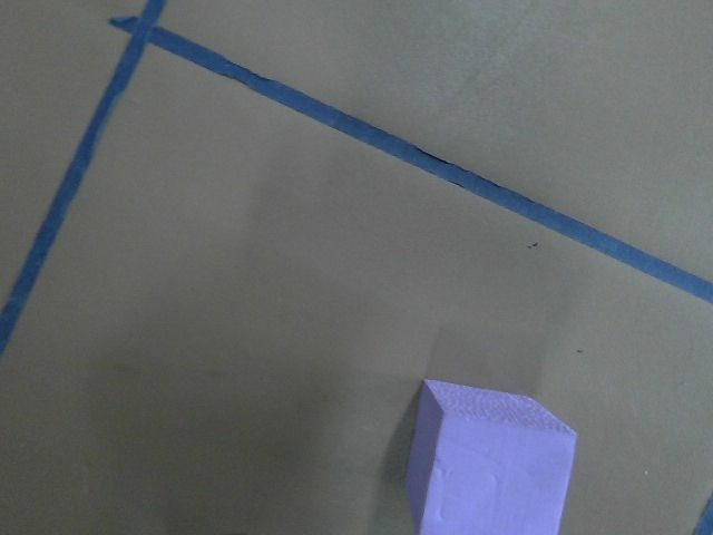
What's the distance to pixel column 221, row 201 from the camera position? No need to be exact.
28 cm
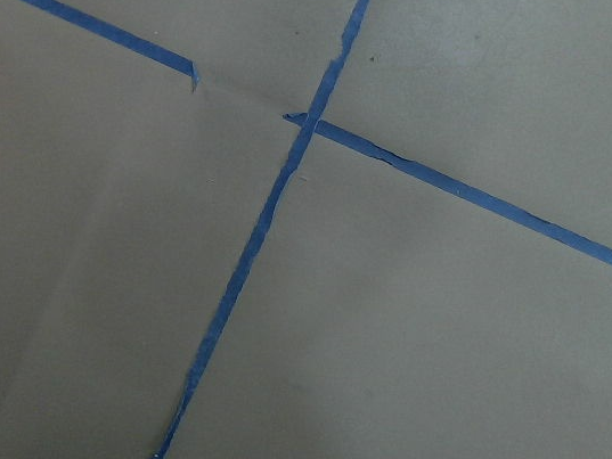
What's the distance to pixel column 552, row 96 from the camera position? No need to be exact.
36 cm
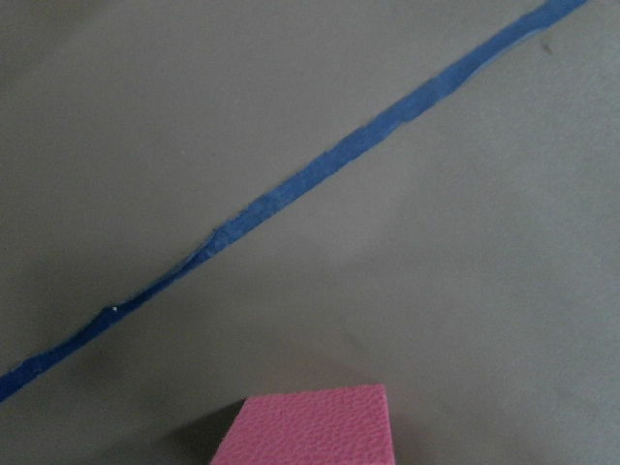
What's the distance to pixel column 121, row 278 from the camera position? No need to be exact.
21 cm
